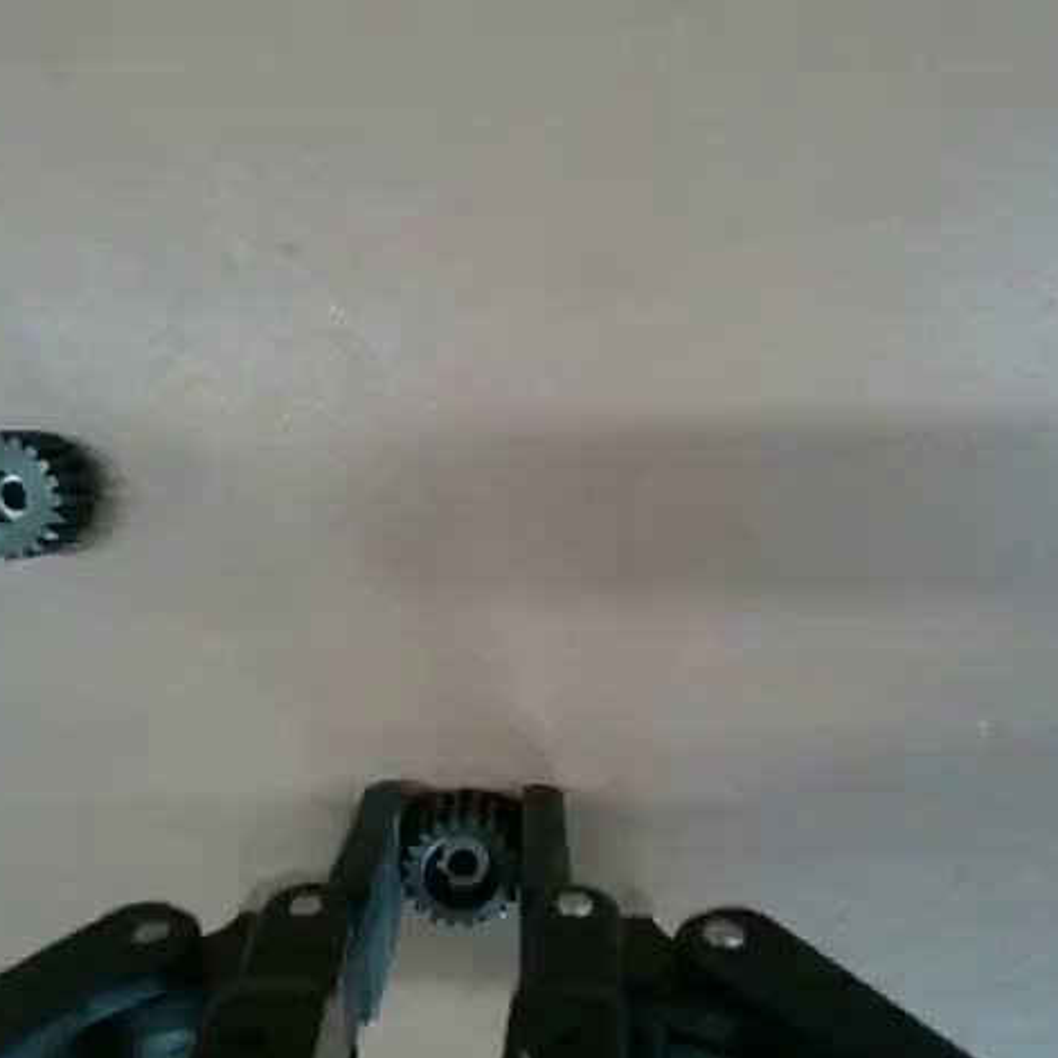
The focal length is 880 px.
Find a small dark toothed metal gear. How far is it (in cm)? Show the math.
Position in the image: (21, 485)
Edge pixels: (23, 431), (23, 557)
Apparent span = 557 − 431 = 126 px
Real span ≈ 2.1 cm
Depth = focal length × real span / apparent span = 880 × 2.1 / 126 = 14.7 cm
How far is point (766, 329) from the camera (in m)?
0.143
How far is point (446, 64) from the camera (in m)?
0.140
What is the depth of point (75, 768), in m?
0.160
